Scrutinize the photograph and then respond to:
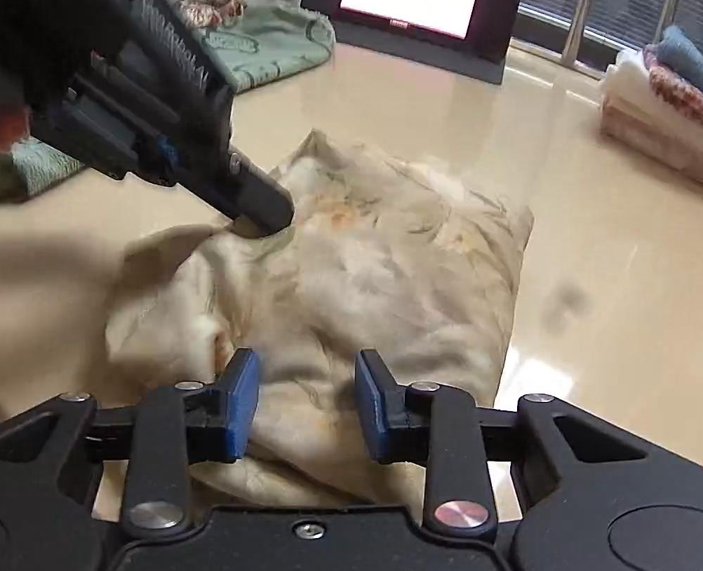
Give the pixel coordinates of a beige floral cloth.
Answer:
(372,264)

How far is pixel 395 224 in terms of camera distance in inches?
6.95

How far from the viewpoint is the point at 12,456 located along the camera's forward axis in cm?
6.8

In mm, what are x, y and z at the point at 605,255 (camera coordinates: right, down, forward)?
(153, -15, 288)

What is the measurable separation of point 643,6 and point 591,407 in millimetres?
705

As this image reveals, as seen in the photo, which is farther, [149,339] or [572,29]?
[572,29]

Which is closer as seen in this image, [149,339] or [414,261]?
[149,339]

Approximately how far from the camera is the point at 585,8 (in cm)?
64.2

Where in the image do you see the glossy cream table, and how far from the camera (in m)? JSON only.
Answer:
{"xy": [666, 313], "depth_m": 0.253}

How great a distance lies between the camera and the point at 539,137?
422mm

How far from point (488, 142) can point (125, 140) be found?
291 mm

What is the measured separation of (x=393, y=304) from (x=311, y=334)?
26 millimetres

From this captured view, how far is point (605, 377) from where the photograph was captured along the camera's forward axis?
209 millimetres

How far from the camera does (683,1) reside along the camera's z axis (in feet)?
1.886

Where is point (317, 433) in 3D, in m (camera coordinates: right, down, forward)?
(-0.008, 0.037, 0.125)

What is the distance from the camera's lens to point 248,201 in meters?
0.164

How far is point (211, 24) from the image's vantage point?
0.452 m

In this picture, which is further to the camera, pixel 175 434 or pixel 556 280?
pixel 556 280
